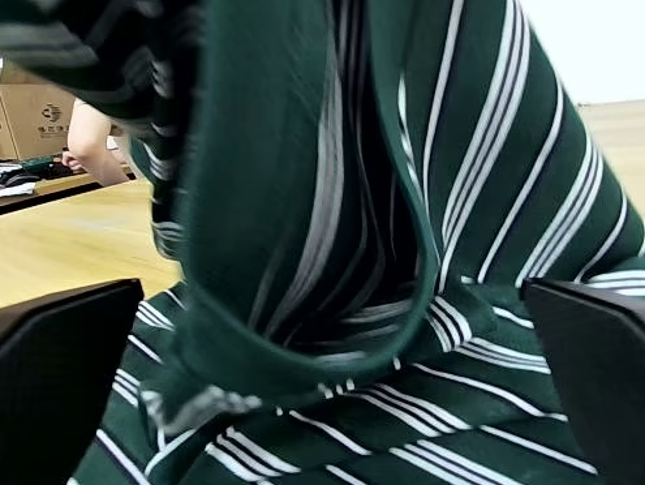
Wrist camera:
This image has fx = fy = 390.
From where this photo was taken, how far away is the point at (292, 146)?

11.3 centimeters.

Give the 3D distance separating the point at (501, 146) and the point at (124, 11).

Approximately 12.6 centimeters.

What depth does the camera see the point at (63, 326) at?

7.0 centimeters.

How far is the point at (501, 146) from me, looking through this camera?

I'd say 14.7 centimeters.

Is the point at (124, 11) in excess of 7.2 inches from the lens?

No.

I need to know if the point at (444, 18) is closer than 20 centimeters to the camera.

Yes.

